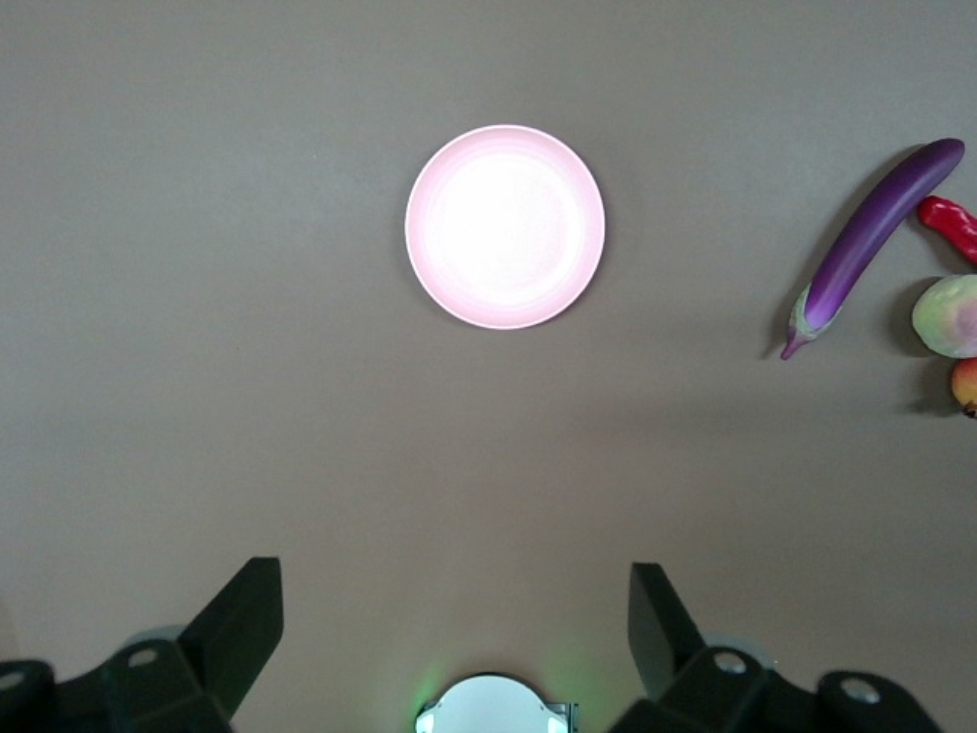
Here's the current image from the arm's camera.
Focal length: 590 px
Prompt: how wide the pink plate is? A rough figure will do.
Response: 20 centimetres

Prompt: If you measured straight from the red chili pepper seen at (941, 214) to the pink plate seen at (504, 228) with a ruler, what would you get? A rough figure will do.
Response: 42 centimetres

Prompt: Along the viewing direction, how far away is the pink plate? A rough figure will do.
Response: 60 centimetres

